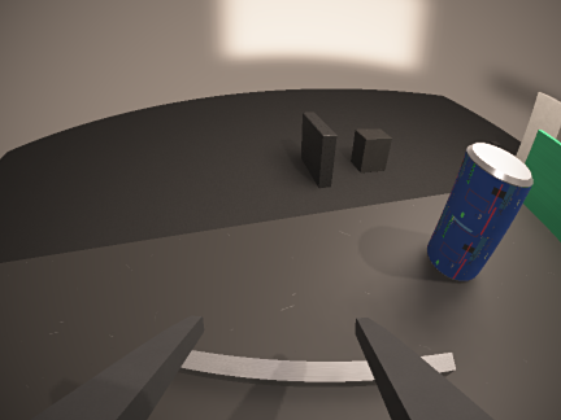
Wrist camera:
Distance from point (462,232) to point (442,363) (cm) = 11.0
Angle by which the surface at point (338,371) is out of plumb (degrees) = 90
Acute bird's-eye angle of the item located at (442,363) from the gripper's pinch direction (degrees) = 2
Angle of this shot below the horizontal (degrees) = 39
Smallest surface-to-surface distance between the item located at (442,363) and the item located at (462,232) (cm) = 8.5
